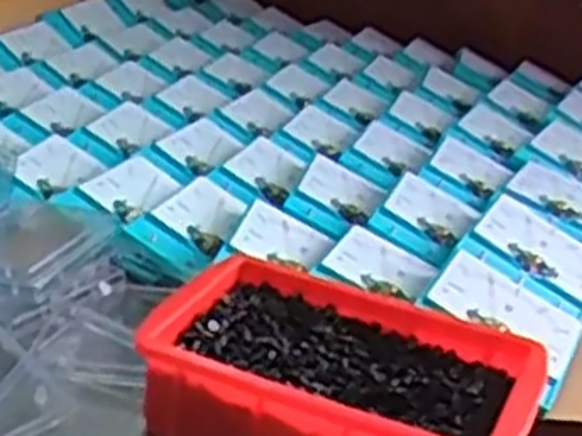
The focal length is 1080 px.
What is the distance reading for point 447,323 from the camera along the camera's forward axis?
0.633 meters

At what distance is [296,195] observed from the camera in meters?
0.812

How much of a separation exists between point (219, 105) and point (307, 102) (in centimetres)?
9.1

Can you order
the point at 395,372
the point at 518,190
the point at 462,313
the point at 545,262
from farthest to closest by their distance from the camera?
1. the point at 518,190
2. the point at 545,262
3. the point at 462,313
4. the point at 395,372

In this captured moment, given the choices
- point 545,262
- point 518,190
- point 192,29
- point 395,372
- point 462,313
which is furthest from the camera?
point 192,29

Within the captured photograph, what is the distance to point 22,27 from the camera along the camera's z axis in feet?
3.490

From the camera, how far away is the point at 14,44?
1.039 metres

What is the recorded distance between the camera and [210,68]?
1082 mm

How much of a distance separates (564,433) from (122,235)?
11.81 inches

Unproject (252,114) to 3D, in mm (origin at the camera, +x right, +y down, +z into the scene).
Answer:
(-34, -91, 954)

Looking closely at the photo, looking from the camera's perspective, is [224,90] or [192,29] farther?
[192,29]

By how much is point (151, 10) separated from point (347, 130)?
1.173 ft

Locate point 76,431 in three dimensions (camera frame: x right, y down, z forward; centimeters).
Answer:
(-12.1, 12.1, 60.3)

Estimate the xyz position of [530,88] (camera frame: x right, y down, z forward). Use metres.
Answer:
(0.250, -0.135, 1.160)

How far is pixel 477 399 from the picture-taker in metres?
0.594

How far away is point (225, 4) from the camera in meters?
1.279

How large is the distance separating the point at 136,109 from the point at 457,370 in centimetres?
42.4

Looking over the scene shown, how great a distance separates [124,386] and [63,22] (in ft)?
1.889

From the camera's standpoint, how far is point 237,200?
78.0 cm

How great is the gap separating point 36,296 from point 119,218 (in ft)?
0.405

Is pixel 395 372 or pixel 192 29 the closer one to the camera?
pixel 395 372

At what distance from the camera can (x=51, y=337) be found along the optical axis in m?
0.632
